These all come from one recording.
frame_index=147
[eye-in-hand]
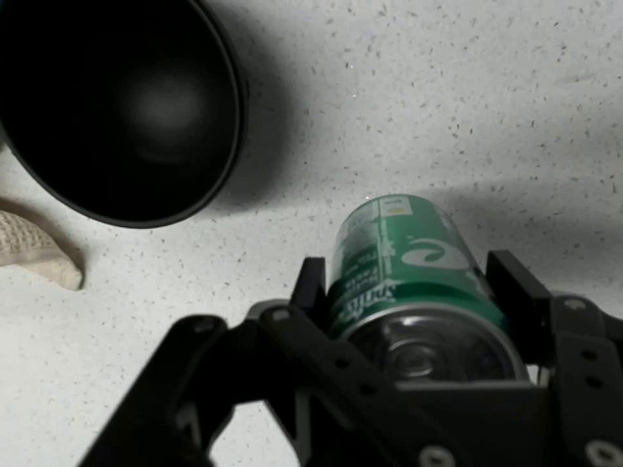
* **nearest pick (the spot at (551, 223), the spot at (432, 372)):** spot at (432, 372)
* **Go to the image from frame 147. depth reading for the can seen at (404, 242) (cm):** 14.9
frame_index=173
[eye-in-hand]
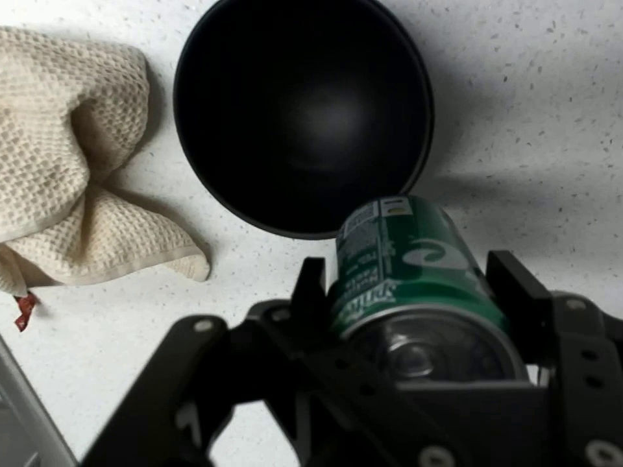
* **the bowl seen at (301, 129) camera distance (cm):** 26.8
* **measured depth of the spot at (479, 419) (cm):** 8.9
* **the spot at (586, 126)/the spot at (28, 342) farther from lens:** spot at (28, 342)
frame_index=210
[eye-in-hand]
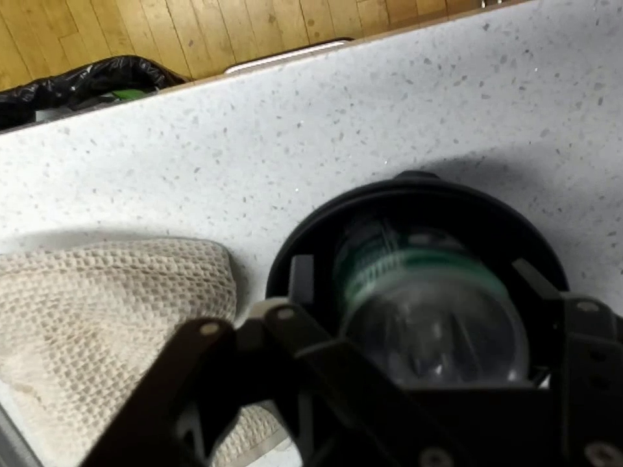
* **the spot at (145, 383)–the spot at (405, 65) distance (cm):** 16.8
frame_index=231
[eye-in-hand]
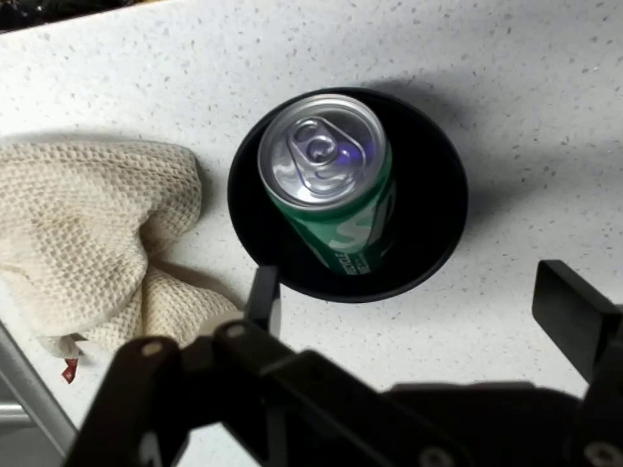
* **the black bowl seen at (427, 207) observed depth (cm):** 25.0
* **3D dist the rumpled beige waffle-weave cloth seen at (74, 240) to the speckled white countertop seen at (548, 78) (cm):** 27.9
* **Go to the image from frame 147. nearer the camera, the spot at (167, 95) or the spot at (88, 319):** spot at (167, 95)
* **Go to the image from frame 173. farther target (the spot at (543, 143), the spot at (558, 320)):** spot at (543, 143)
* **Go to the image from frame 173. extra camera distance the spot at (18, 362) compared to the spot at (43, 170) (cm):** 17.3
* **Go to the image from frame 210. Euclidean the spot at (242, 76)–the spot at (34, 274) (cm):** 13.7
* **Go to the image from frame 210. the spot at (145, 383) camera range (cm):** 9.8
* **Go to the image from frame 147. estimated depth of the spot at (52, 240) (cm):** 29.4
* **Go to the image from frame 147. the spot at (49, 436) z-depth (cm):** 39.0
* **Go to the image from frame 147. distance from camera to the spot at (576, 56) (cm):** 23.0
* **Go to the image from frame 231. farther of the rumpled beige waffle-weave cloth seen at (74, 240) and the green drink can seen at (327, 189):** rumpled beige waffle-weave cloth
